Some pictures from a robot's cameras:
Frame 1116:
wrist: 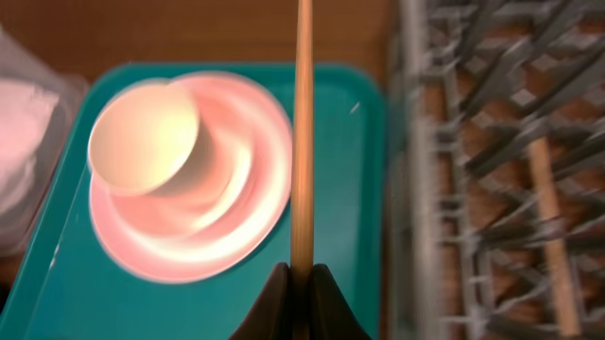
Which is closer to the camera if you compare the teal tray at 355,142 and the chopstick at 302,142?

the chopstick

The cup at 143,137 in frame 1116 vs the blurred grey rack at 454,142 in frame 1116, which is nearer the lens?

the cup

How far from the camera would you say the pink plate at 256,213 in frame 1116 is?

~9.7 in

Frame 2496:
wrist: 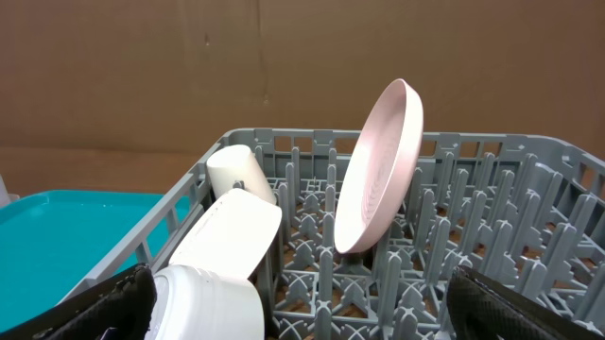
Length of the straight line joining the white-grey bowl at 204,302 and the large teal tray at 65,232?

~15.1 in

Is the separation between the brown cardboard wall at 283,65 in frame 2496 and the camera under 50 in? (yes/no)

yes

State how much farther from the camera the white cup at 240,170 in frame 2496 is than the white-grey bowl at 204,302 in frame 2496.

~8.4 in

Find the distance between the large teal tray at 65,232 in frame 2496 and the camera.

~16.6 in

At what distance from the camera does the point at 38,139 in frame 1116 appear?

~12.2 in

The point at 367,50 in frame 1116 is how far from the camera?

~12.0 in

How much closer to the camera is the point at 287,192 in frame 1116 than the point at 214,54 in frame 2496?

12.9 in

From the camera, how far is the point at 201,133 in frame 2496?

~25.6 in

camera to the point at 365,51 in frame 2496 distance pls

~21.0 in

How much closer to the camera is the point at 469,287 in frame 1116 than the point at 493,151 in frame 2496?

9.6 in

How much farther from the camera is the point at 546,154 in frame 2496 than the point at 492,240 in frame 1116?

8.3 in

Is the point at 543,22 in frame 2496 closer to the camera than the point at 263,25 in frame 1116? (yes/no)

no

